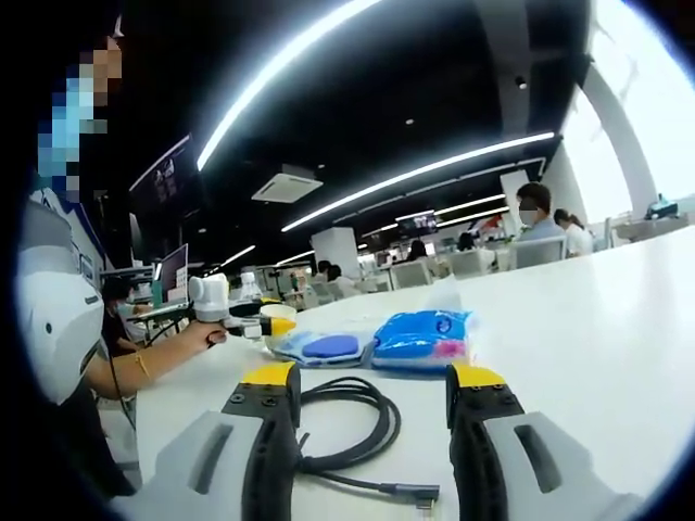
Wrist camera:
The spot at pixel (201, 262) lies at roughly 484.4 cm from the camera.
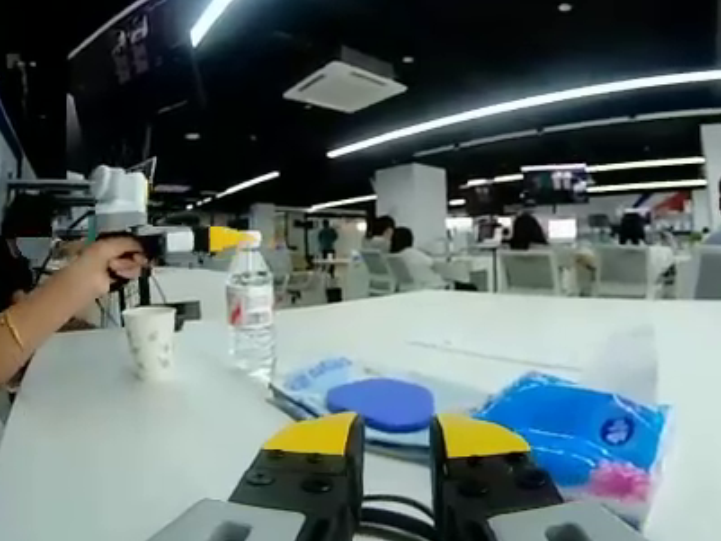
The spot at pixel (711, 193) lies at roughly 347.6 cm from the camera.
